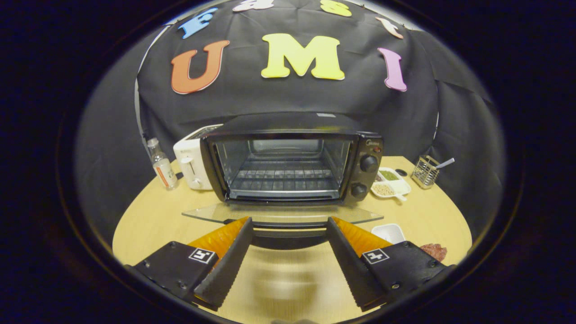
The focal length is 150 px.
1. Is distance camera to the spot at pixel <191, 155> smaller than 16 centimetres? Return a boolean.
false
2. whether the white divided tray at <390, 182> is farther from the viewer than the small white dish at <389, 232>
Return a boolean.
true
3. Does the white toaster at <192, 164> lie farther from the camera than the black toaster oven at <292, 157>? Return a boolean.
false
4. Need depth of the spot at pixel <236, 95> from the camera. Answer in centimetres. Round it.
approximately 50 centimetres
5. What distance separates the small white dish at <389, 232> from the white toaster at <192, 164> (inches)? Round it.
approximately 20 inches
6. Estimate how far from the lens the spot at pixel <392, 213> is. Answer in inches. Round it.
approximately 11 inches
